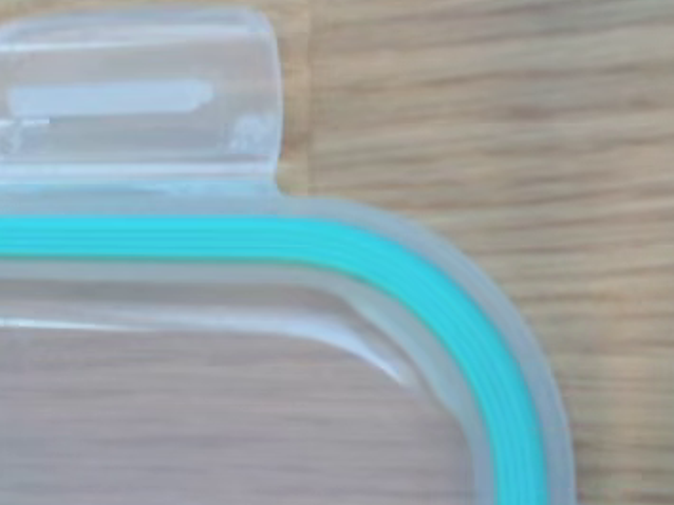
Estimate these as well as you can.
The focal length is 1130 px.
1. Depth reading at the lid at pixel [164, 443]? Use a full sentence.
Measured from the camera, the lid at pixel [164, 443] is 16.8cm away.
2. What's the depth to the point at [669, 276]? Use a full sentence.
The point at [669, 276] sits 14.6cm from the camera.
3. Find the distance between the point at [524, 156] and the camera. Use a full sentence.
The camera's distance to the point at [524, 156] comes out to 15.1cm.
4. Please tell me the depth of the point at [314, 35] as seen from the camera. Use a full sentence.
The range from the camera to the point at [314, 35] is 15.9cm.
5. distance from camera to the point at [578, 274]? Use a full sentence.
The camera sees the point at [578, 274] at a depth of 14.9cm.
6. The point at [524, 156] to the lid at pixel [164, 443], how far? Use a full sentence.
In the real scene, the point at [524, 156] and the lid at pixel [164, 443] are separated by 6.7cm, point to point.
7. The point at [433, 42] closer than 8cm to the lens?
No
